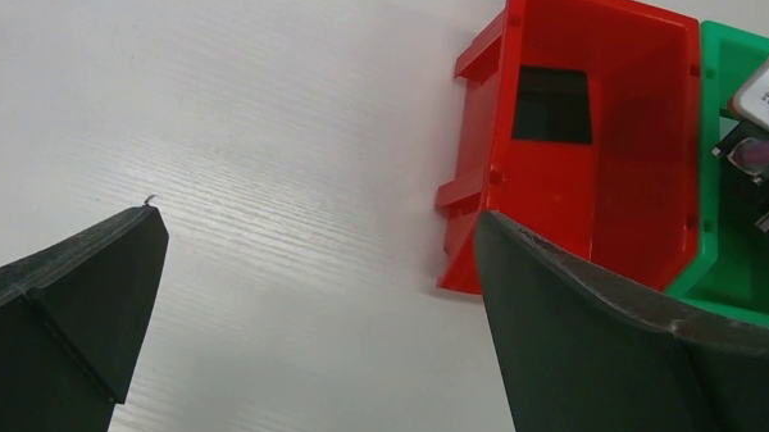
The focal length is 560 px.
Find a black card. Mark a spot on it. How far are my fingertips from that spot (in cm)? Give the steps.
Where the fingertips would meet: pixel (316, 219), depth ≈ 14.9 cm
Black card: pixel (553, 104), depth ≈ 37.4 cm
Forward = object depth - fingertip depth = 37.4 - 14.9 = 22.5 cm
Right of the fingertips ≈ 15.2 cm
Down from the fingertips ≈ -5.3 cm
Distance = √(forward² + right² + down²) = √(22.5² + 15.2² + (-5.3)²) = 27.7 cm
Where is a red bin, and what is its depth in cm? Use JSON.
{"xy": [468, 191], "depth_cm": 29.9}
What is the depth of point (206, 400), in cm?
30.2
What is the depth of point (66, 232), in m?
0.31
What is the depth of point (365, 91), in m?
0.36
